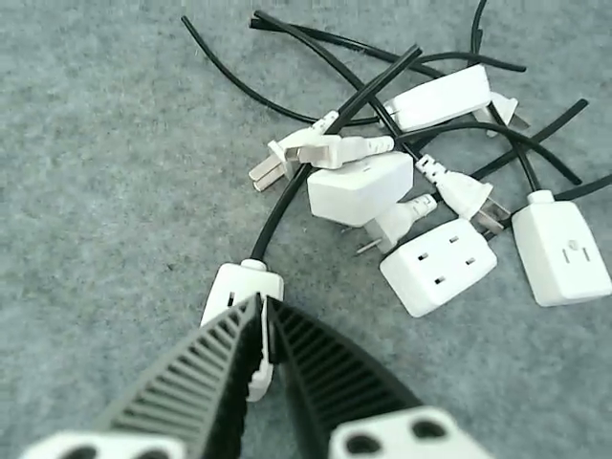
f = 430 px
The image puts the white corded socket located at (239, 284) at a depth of 5.8in.
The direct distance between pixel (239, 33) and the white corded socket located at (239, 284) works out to 4.5in.
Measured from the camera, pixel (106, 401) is 5.4in away.
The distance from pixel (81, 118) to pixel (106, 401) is 4.0in.
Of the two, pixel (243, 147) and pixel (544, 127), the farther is pixel (544, 127).
